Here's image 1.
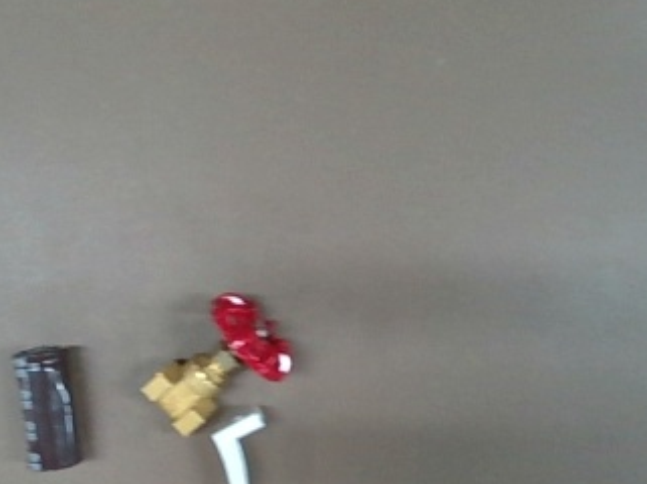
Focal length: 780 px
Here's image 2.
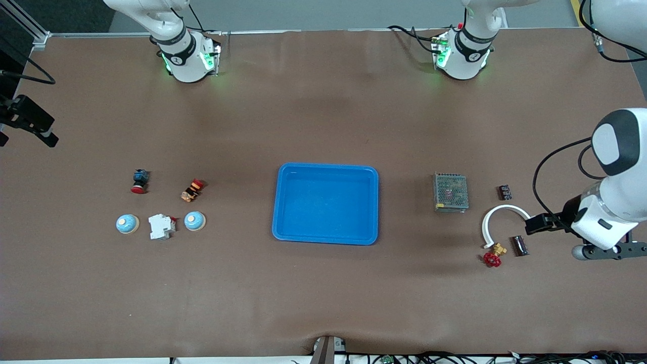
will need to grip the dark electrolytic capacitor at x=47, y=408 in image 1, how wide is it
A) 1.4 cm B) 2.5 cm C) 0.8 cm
B
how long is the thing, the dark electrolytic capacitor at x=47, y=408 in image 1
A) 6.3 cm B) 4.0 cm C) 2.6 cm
A
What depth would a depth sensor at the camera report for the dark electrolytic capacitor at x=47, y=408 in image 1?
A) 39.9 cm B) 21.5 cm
A
